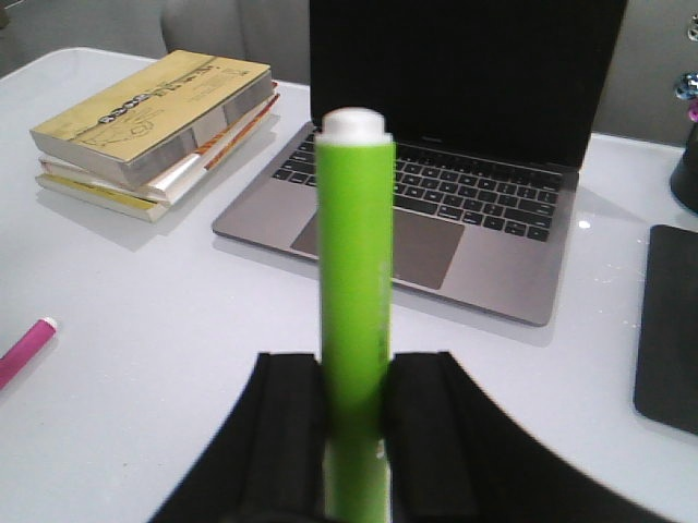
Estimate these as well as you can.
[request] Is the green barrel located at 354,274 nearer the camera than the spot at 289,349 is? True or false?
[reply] true
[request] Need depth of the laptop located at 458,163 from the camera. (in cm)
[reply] around 55.2 centimeters
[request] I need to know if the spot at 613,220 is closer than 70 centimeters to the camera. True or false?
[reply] true
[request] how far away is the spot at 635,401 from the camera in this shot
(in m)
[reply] around 0.358 meters
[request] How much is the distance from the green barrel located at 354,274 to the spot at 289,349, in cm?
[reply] around 31.2 centimeters
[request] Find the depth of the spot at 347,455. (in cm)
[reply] around 11.3 centimeters
